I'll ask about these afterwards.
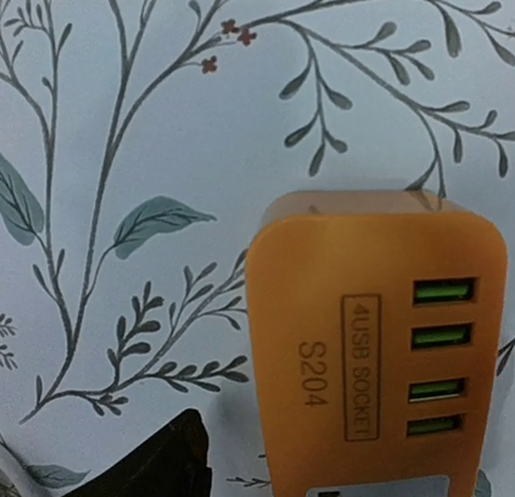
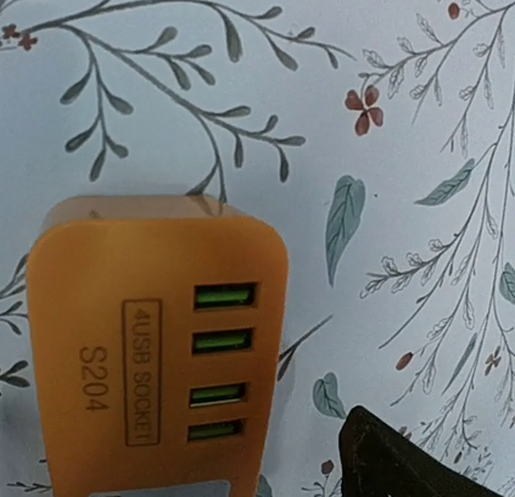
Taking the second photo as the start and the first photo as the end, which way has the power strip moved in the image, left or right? right
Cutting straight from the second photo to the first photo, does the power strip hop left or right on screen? right
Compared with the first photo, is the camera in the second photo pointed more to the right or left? right
